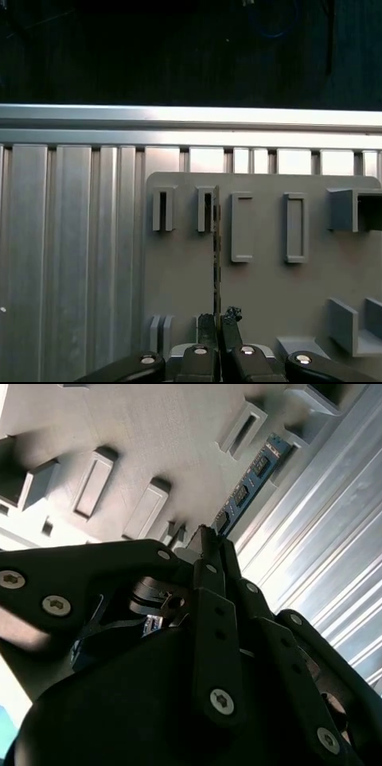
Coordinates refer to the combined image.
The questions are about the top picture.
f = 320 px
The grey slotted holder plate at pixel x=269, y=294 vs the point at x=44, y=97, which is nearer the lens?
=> Pretty sure it's the grey slotted holder plate at pixel x=269, y=294.
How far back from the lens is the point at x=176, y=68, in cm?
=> I'd say 113.2 centimeters.
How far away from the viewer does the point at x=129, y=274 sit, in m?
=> The camera is 0.275 meters from the point at x=129, y=274.
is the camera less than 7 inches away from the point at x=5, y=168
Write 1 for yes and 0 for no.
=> 0
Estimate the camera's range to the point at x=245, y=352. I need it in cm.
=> Depth: 11.5 centimeters.
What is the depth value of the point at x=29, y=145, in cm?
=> Maybe 28.2 centimeters.
